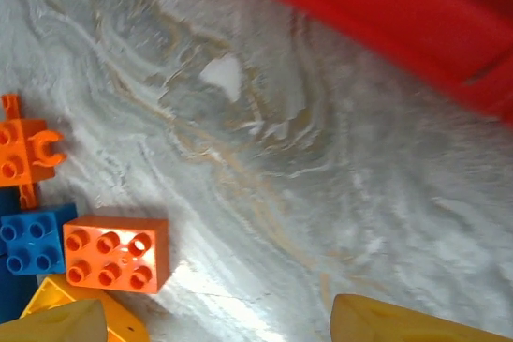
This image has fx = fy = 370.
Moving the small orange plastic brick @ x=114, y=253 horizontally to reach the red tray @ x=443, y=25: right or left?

Right

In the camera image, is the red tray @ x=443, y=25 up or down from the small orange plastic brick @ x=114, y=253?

Up

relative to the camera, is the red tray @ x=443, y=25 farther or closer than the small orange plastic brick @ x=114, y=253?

Closer

